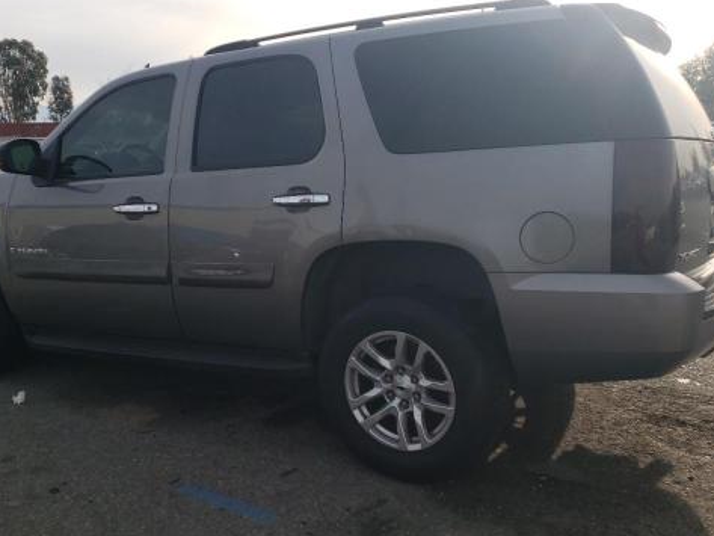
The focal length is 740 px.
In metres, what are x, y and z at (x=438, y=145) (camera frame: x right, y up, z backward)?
(0.33, 0.50, -3.04)

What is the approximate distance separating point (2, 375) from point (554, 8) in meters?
3.92

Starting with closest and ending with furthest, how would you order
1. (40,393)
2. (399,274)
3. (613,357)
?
(613,357), (399,274), (40,393)

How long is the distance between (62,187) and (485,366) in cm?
257

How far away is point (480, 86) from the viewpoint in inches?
118

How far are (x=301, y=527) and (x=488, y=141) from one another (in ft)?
5.50

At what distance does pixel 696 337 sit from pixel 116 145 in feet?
9.86

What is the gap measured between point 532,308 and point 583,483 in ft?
2.91

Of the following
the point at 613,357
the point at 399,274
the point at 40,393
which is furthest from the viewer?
the point at 40,393

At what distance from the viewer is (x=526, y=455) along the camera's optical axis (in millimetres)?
3460

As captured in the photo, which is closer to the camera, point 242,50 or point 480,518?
point 480,518

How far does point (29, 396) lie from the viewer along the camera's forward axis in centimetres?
434

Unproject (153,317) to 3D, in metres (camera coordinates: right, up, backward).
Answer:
(-1.07, -0.26, -3.83)

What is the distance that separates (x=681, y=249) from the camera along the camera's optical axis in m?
2.82

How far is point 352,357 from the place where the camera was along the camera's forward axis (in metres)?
3.24

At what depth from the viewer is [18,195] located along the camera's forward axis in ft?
13.9

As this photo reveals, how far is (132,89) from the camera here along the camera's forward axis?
13.2 feet

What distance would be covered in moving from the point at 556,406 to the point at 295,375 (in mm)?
1467

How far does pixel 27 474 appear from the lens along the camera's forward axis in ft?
10.8

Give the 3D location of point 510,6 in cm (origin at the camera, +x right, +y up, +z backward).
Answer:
(65, 111, -313)

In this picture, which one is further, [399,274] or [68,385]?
[68,385]

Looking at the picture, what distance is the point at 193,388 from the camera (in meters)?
4.47
